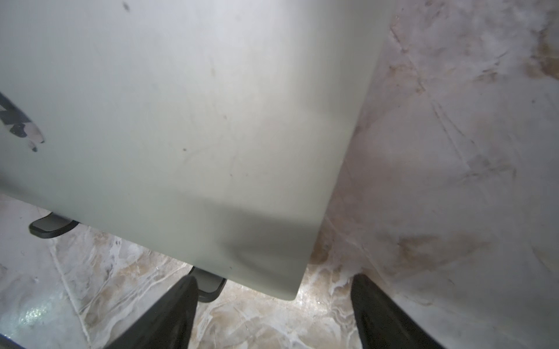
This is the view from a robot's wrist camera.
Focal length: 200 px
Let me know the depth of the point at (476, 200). 13.4 centimetres
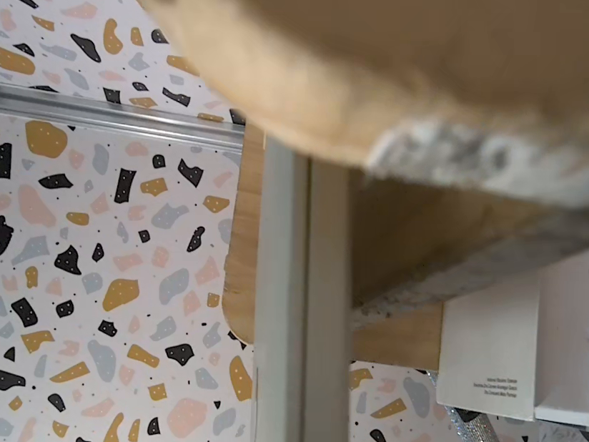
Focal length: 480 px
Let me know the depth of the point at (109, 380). 72.7 centimetres
